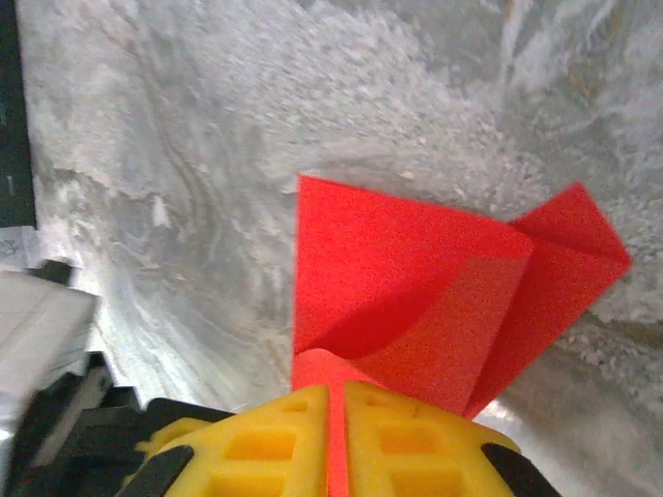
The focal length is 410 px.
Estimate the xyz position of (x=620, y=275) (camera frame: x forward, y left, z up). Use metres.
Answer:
(0.073, -0.052, -0.005)

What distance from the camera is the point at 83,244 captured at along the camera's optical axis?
34.8 cm

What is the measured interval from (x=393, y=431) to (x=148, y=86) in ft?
0.68

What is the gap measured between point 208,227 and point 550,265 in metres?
0.14

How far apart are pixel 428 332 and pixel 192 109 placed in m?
0.14

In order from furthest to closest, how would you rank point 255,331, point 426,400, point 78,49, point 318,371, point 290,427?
point 78,49 → point 255,331 → point 318,371 → point 426,400 → point 290,427

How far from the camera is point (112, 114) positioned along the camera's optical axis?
0.25 meters

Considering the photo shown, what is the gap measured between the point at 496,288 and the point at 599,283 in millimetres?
19

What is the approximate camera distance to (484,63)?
0.279 feet

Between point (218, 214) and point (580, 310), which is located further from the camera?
point (218, 214)

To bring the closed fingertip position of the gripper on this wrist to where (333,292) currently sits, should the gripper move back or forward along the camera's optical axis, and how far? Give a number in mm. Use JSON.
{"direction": "forward", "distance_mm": 30}

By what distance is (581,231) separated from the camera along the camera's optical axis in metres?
0.08

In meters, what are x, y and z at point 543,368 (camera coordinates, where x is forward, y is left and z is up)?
(0.085, -0.045, -0.025)

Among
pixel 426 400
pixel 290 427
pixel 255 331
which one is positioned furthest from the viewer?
pixel 255 331

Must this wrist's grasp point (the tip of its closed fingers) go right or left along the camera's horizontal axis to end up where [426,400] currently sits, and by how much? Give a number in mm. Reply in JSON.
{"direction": "right", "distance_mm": 22}

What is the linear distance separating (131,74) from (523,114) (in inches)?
8.54

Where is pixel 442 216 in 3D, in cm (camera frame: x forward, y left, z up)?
(9.4, -2.6, 0.7)

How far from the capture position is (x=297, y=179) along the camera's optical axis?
13.3 centimetres

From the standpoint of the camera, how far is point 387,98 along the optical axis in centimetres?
10.4

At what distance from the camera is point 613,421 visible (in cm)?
7.7

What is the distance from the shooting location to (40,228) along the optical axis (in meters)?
0.48

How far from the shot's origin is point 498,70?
0.272ft

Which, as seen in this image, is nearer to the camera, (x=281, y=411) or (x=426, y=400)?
(x=281, y=411)

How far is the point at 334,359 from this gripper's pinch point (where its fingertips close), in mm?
33

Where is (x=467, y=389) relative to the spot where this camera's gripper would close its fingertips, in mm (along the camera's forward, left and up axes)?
(0, -30, 3)

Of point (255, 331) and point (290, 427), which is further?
point (255, 331)

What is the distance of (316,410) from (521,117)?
0.231 feet
